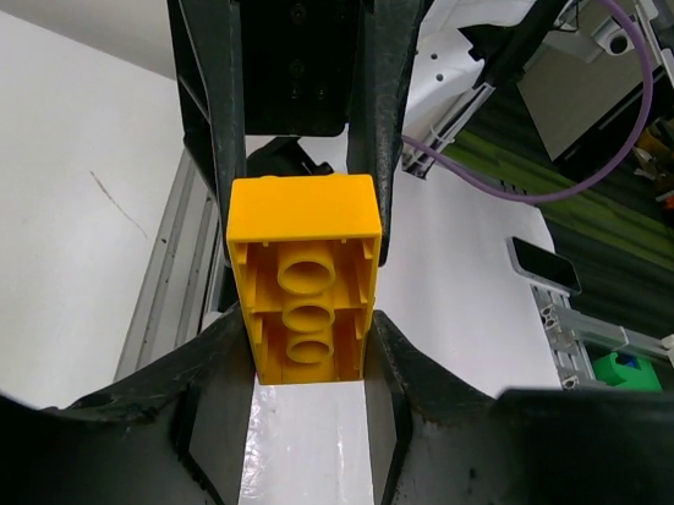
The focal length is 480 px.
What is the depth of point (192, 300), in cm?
50.1
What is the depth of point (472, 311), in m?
0.678
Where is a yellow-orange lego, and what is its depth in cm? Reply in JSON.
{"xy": [302, 235], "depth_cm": 9.9}
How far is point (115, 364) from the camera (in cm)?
41.9
